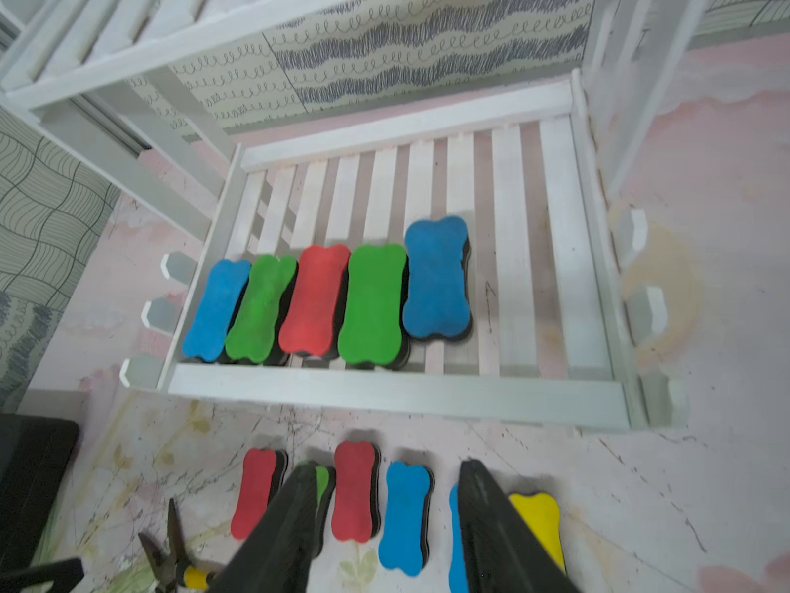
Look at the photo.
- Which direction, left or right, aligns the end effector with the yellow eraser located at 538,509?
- Hmm, right.
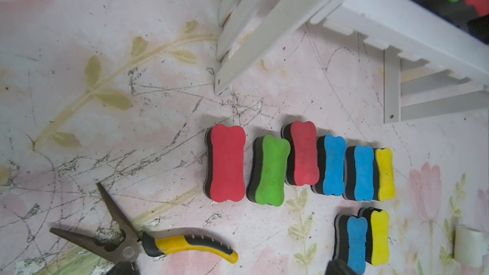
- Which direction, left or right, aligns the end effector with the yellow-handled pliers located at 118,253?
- Hmm, left.
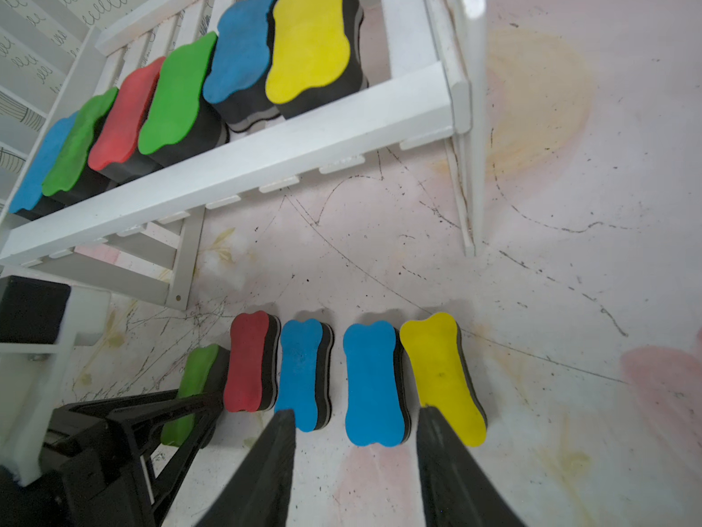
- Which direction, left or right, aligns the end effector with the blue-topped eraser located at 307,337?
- Hmm, left.
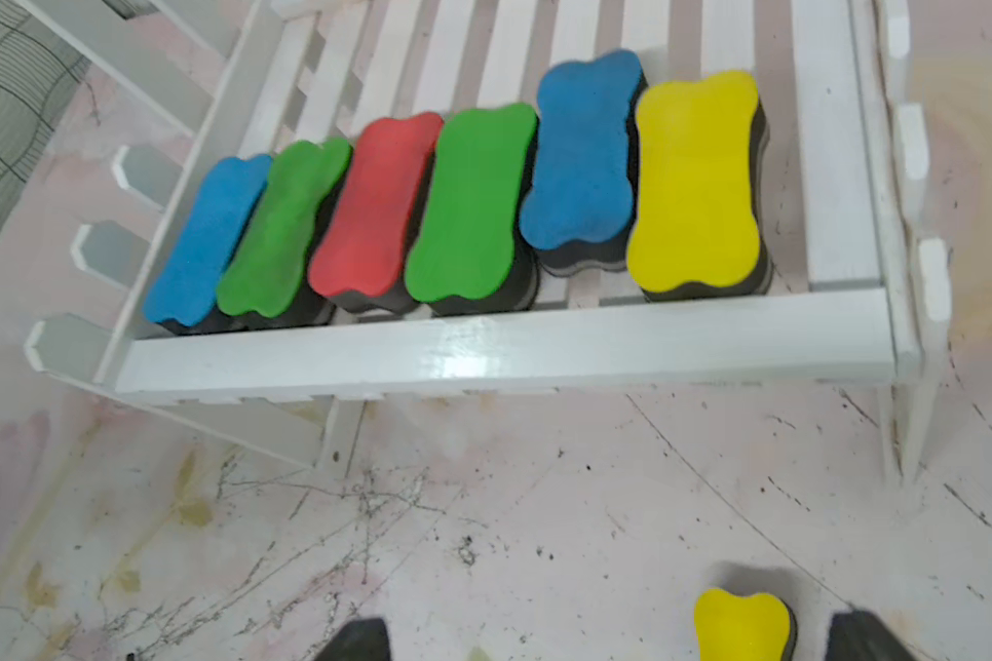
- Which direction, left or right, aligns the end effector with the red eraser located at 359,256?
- Hmm, left.
